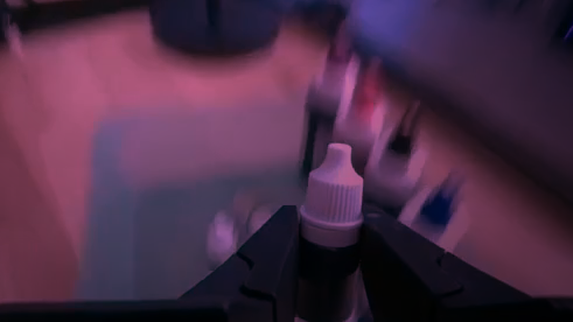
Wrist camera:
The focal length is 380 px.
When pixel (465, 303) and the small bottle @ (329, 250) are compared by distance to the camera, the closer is pixel (465, 303).
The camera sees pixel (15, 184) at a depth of 29.2 centimetres.
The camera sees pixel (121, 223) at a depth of 27.5 centimetres.
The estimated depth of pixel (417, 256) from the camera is 7.2 centimetres.
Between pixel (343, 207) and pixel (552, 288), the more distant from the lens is pixel (552, 288).
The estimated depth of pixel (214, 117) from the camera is 36.8 centimetres.
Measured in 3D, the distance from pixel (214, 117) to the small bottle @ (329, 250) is 29.2 centimetres.
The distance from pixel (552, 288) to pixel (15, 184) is 40.3 centimetres.
